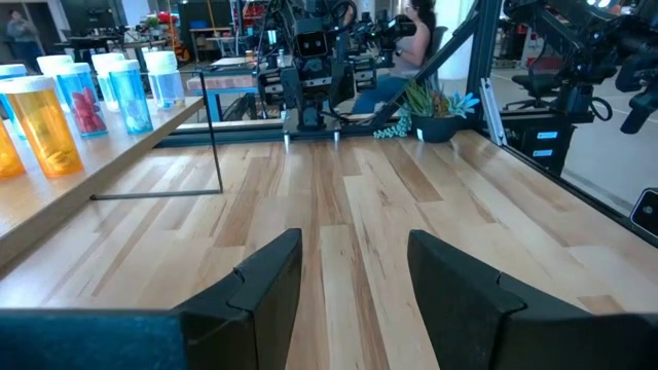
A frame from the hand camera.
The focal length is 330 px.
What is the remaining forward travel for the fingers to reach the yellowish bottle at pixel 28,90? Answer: 109 millimeters
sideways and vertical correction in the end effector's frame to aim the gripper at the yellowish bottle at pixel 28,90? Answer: 193 millimeters left, 42 millimeters up
